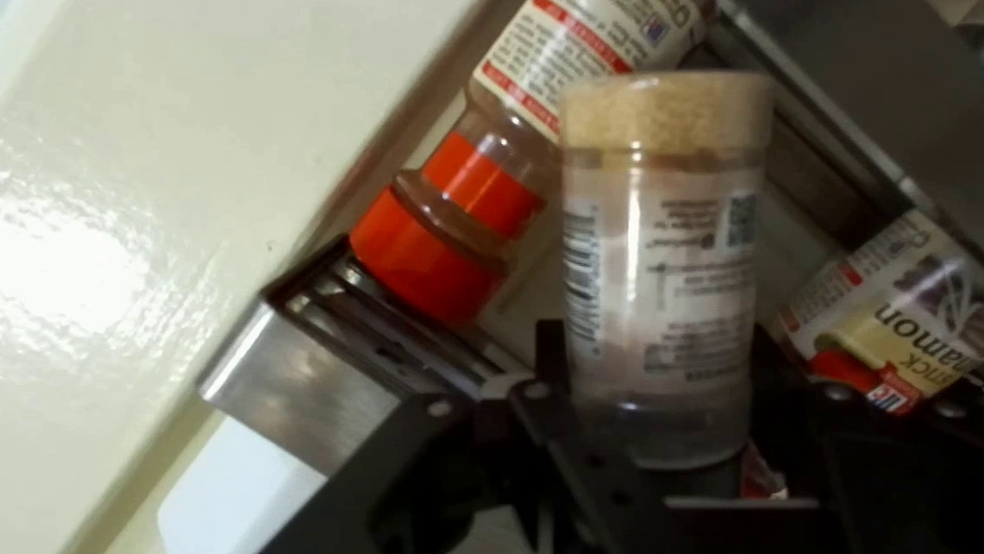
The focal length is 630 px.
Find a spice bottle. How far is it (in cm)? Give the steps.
Pixel: (665, 131)
Edge pixels: (667, 74), (667, 469)
Span in the image = 469 − 74 = 395 px
True span ≈ 8.0 cm
Distance = focal length × true span / span in the image = 630 × 8.0 / 395 = 12.8 cm
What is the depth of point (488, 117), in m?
0.160
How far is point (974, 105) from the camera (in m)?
0.128
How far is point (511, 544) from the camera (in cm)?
14.4
